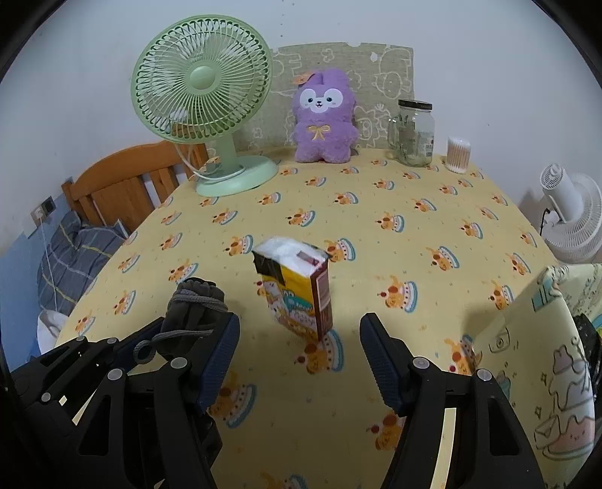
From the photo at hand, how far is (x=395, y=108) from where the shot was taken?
0.430 meters

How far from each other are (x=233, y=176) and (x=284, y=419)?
0.389 metres

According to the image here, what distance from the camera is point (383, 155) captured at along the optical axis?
46.8cm

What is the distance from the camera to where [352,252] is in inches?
9.44

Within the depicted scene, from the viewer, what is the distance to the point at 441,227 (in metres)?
0.256

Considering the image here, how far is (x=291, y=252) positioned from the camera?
136 millimetres

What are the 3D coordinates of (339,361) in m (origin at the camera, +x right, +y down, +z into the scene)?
(0.029, 0.075, 0.155)

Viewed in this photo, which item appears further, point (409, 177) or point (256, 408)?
point (409, 177)

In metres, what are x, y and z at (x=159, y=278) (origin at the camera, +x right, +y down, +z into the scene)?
(-0.169, 0.025, 0.243)

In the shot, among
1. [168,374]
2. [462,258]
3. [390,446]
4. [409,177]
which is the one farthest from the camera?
[409,177]

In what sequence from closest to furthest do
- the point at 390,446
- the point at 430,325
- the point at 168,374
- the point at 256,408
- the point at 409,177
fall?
the point at 168,374
the point at 390,446
the point at 256,408
the point at 430,325
the point at 409,177

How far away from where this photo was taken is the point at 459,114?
1.275 feet

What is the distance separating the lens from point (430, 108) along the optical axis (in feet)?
1.085

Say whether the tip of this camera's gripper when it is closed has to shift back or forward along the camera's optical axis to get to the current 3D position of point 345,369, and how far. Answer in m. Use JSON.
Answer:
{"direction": "forward", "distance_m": 0.021}

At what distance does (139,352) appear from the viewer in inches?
4.28

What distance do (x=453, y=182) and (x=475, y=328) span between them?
31.8 cm

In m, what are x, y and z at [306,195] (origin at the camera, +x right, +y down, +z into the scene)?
(0.011, -0.096, 0.347)

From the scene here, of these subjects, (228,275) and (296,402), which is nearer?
(296,402)

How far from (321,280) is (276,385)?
0.083 meters

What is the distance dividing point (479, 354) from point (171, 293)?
0.947 ft

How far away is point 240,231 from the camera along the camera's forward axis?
0.294 m

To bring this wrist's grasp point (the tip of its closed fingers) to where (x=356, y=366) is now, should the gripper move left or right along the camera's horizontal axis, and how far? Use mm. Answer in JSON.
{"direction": "right", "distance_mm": 40}

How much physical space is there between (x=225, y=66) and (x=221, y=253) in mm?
263

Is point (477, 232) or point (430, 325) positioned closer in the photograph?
point (430, 325)

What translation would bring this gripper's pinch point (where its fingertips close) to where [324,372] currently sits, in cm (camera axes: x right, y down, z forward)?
(1.7, 4.5, 2.1)

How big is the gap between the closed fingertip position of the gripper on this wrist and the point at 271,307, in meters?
0.058

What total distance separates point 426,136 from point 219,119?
38.2cm
